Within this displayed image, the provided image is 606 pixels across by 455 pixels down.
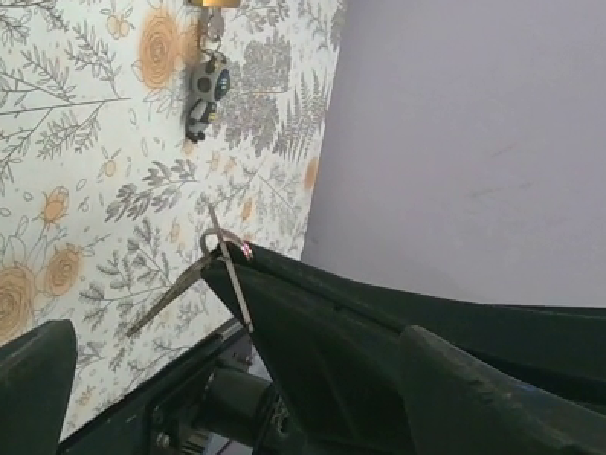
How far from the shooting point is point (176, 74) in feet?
1.241

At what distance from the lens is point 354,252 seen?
2.525 feet

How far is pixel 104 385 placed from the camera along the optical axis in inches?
15.05

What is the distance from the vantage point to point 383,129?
0.727 metres

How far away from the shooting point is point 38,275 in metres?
0.296

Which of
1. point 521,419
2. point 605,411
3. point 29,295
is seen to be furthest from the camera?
point 29,295

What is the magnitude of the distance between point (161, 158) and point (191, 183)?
0.171 feet

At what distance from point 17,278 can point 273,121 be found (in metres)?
0.321

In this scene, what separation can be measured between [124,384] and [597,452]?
0.380 meters

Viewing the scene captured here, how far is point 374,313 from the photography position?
0.182 metres

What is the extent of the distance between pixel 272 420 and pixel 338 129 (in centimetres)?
37.8

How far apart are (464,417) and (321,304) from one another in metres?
0.080

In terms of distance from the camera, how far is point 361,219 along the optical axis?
2.487ft

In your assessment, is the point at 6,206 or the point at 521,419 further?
the point at 6,206

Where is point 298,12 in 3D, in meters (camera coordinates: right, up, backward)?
(-0.005, 0.192, -0.551)

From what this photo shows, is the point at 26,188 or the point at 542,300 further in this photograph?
the point at 542,300

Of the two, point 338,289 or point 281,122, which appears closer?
point 338,289

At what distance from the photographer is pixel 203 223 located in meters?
0.470

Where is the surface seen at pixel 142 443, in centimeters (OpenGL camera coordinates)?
(-12.7, -17.2, -45.7)

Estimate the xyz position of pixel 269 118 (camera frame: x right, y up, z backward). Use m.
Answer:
(-0.031, 0.098, -0.546)

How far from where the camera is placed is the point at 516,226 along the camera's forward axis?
0.707 meters

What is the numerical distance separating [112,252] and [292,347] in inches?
7.89

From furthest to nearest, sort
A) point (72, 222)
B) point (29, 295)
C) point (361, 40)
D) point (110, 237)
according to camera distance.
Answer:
1. point (361, 40)
2. point (110, 237)
3. point (72, 222)
4. point (29, 295)
